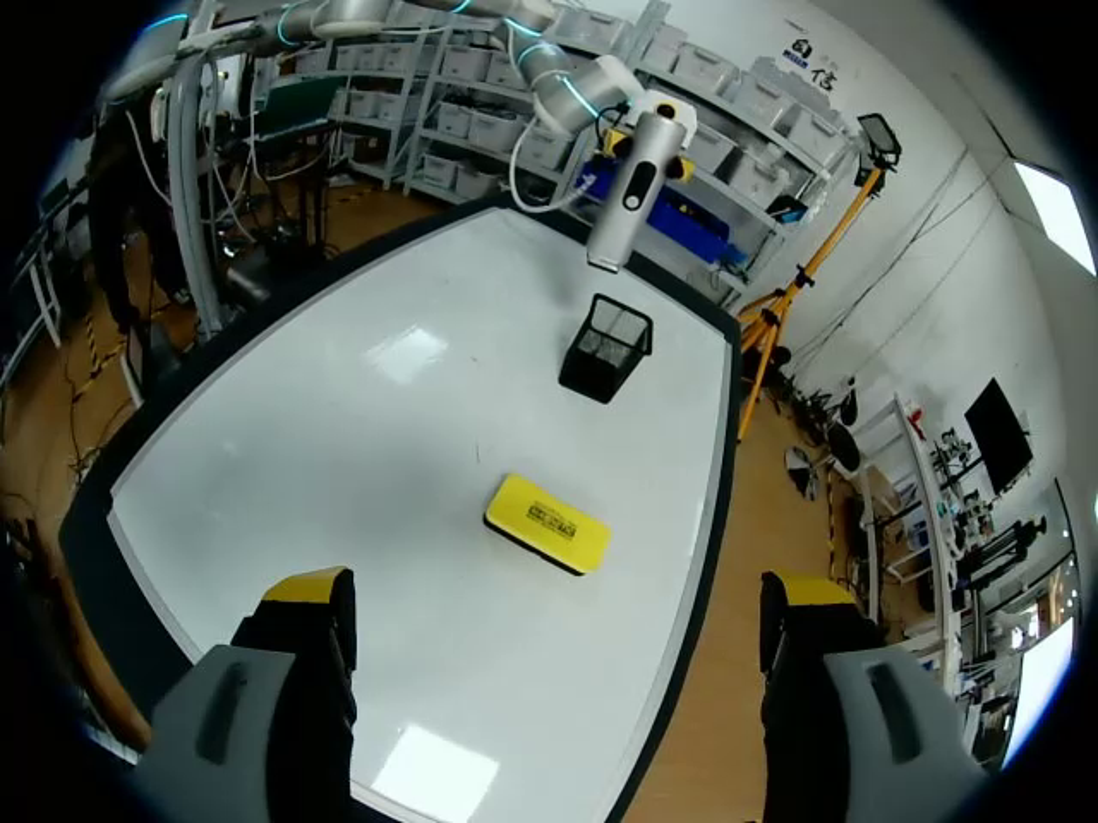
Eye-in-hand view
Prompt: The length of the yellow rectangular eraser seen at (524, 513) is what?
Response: It measures roughly 0.109 m.

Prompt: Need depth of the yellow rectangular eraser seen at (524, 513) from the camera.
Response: That's 0.305 m.

